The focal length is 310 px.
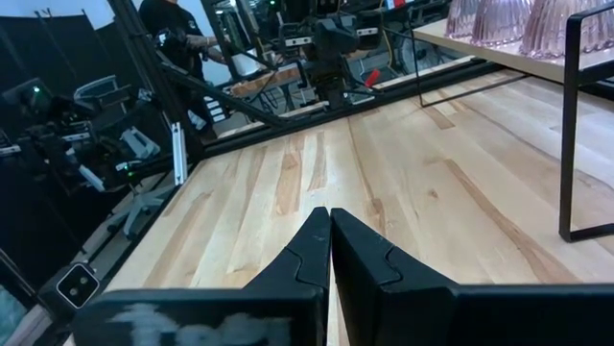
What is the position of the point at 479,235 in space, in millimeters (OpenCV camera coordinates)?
(166, 62, 297)

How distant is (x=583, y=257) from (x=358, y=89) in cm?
55.8

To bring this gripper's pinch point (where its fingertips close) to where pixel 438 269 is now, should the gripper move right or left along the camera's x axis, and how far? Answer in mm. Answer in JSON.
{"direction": "right", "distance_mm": 109}

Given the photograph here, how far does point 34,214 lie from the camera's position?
2.03m

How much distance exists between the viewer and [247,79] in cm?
174.9

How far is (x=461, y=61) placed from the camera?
0.72 meters

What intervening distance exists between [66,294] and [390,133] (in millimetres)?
526

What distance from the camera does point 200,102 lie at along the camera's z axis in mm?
768

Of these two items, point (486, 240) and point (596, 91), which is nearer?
point (486, 240)

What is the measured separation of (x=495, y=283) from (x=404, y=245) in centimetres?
8.7

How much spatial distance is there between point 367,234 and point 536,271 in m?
0.24

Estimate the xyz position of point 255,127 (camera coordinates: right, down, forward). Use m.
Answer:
(-0.126, -0.112, 0.798)

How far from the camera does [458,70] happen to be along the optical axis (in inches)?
27.38

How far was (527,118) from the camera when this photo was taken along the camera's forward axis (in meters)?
0.46

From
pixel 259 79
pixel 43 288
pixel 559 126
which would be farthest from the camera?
pixel 259 79

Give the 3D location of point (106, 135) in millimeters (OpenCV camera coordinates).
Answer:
(-515, -91, 806)

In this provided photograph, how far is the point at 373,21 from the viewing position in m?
0.54

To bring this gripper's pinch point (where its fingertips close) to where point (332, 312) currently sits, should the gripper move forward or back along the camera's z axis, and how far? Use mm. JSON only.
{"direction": "forward", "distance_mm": 166}

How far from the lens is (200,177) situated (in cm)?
67.5

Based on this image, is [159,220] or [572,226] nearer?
[572,226]

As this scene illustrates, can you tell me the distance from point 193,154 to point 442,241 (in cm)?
62.6

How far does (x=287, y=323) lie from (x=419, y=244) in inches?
12.10

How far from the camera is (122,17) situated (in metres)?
0.63

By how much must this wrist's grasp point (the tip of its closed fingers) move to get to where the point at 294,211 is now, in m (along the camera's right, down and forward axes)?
(-0.026, 0.038, 0.329)

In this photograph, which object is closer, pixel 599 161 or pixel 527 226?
pixel 527 226

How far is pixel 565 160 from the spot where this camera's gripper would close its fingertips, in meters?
0.22

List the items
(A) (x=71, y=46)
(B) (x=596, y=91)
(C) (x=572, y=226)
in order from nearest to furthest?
(C) (x=572, y=226), (B) (x=596, y=91), (A) (x=71, y=46)
